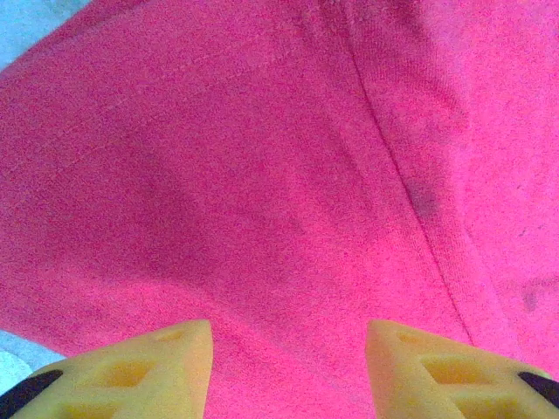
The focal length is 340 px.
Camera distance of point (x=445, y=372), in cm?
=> 7.1 cm
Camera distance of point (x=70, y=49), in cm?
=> 8.5 cm
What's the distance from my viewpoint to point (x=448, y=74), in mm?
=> 114 mm
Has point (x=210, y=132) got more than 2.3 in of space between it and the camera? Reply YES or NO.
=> YES
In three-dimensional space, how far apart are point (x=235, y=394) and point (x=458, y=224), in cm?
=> 11.4 cm
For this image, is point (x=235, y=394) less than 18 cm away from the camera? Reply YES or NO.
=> YES
